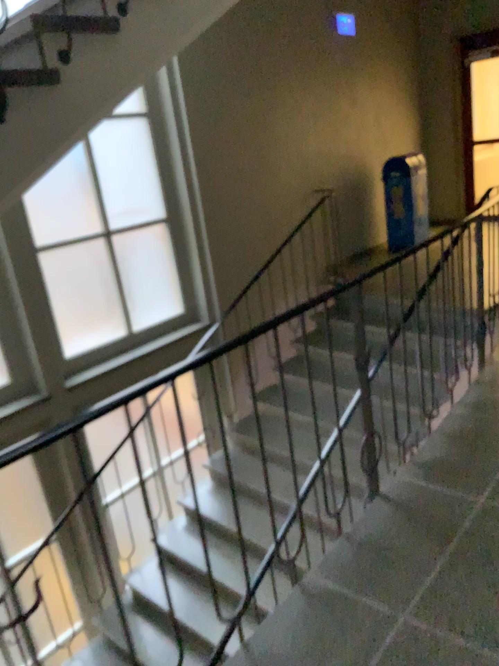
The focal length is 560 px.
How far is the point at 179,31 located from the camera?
90.0 inches

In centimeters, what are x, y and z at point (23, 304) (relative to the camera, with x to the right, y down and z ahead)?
(-153, -14, 382)

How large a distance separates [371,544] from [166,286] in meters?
3.35

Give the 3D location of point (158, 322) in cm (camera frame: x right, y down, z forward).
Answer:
(-78, -3, 487)

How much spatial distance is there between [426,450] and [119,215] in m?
3.01

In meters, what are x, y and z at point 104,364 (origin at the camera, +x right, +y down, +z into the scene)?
(-1.13, 0.30, 4.38)

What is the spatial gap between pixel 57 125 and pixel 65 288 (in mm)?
2364

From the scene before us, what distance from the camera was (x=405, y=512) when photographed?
218cm

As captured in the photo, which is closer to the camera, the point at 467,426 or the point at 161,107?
the point at 467,426

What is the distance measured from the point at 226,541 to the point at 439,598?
8.32ft

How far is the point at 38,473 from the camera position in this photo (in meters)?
4.12

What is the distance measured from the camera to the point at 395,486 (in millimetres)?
2359

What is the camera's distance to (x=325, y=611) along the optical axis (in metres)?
1.78

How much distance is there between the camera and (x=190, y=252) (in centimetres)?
493

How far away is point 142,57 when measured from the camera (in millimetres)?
2168

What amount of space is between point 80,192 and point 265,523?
9.11 feet

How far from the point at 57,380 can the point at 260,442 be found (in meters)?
1.63

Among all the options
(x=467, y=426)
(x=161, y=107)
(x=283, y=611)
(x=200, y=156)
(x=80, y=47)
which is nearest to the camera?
(x=283, y=611)

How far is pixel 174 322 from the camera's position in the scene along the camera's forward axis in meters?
4.98

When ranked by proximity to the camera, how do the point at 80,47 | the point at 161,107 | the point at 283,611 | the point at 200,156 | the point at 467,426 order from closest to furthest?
the point at 283,611 < the point at 80,47 < the point at 467,426 < the point at 161,107 < the point at 200,156

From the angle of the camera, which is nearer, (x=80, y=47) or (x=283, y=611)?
(x=283, y=611)

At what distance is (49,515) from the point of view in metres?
4.25
